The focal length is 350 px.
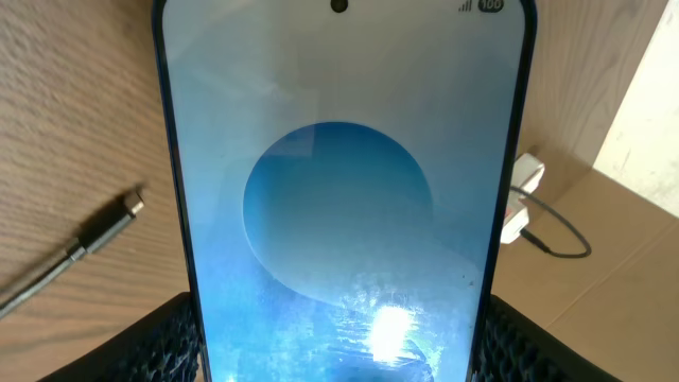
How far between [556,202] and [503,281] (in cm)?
22.4

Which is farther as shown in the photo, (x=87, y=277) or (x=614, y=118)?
(x=614, y=118)

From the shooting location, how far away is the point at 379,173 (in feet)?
0.250

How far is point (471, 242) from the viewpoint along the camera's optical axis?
81mm

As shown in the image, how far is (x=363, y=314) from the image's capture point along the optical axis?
88 millimetres

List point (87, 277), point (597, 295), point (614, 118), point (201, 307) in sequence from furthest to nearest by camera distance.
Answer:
point (597, 295) → point (614, 118) → point (87, 277) → point (201, 307)

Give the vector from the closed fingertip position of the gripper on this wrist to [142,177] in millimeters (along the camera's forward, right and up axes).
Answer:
(53, -85, 40)

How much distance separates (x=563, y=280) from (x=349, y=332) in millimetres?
809

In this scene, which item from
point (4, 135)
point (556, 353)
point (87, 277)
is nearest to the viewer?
point (556, 353)

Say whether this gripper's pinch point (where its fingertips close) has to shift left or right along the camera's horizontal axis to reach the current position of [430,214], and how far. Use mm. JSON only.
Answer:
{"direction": "right", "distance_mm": 21}

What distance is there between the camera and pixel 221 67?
0.070 m

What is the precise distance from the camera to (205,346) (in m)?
0.094

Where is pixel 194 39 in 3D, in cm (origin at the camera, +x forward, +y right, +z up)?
(6.9, -3.0, 3.0)

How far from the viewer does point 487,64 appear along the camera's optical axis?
67mm

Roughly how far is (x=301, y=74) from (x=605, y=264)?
0.861m

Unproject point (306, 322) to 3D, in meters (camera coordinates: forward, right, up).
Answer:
(0.089, -0.009, -0.034)

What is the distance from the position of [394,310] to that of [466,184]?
36mm

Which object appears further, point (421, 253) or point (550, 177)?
point (550, 177)

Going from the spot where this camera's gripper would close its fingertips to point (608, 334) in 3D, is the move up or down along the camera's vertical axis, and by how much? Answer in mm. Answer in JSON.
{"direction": "down", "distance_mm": 244}

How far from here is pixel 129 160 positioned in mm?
140

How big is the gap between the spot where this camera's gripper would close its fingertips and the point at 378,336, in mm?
12

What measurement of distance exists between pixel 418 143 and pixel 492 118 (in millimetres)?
16

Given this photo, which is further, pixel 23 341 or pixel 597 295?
pixel 597 295

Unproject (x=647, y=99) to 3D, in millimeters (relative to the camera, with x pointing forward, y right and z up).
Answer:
(517, 464, 140)

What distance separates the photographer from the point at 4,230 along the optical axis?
0.424 ft

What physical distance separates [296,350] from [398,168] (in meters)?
0.057

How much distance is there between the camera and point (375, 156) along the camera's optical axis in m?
0.075
